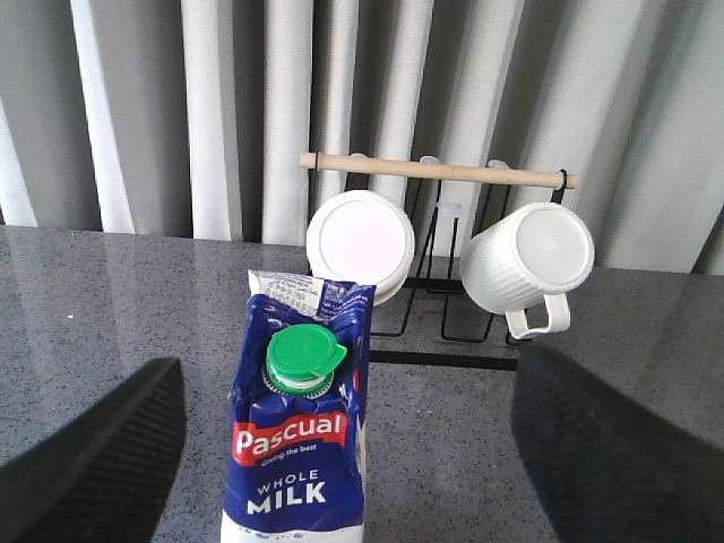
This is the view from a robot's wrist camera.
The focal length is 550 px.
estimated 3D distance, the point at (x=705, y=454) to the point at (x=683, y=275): 76.0 cm.
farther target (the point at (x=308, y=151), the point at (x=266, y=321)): The point at (x=308, y=151).
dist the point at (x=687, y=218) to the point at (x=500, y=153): 25.4 cm.
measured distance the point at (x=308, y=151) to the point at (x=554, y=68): 28.0 cm.
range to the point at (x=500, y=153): 65.1 cm.
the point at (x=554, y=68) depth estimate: 59.3 cm.
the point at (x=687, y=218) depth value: 69.1 cm.
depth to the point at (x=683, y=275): 73.1 cm.
